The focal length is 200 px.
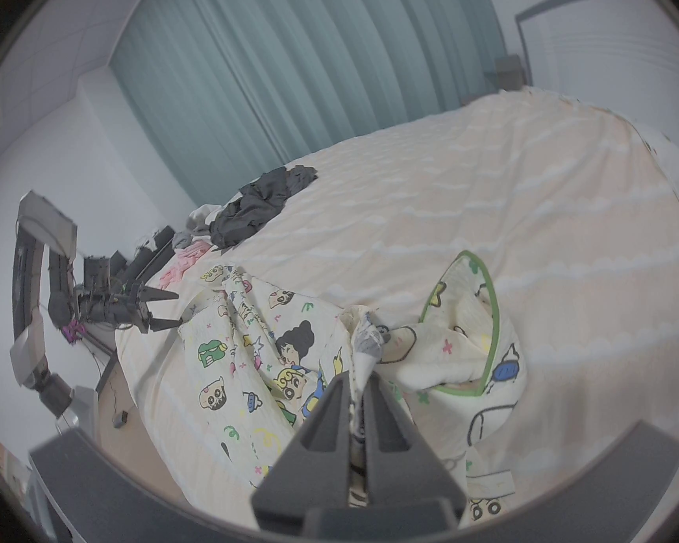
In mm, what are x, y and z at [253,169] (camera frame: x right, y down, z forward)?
(-819, -950, 1709)

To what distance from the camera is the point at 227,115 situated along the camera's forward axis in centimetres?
132.7

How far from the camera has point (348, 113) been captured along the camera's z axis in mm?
1180

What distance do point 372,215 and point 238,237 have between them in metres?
0.408

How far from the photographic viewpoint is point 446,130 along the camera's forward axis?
509 millimetres

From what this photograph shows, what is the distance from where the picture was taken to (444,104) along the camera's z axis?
98.6cm

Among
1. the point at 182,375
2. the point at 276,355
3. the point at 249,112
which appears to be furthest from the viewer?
the point at 249,112

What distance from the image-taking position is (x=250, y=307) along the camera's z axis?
0.280m

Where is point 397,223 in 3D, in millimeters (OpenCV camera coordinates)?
(86, -71, 289)

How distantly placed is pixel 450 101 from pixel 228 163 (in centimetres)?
195.4

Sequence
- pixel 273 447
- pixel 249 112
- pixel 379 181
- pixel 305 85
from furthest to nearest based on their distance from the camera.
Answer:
1. pixel 249 112
2. pixel 305 85
3. pixel 379 181
4. pixel 273 447

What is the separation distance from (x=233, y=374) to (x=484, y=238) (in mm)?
320

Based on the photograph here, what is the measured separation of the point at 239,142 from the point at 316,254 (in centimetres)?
184.1

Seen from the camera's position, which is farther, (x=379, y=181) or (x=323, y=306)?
(x=379, y=181)

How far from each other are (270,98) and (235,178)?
884 millimetres

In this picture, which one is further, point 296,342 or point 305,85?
point 305,85

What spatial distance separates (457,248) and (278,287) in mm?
257

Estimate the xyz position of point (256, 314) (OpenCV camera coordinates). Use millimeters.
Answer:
(-114, 59, 264)

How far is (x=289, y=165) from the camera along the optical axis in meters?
1.202

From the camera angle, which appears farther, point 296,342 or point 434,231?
point 434,231

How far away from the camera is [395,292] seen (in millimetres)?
210

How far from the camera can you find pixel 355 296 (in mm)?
229

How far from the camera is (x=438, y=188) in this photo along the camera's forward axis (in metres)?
0.307
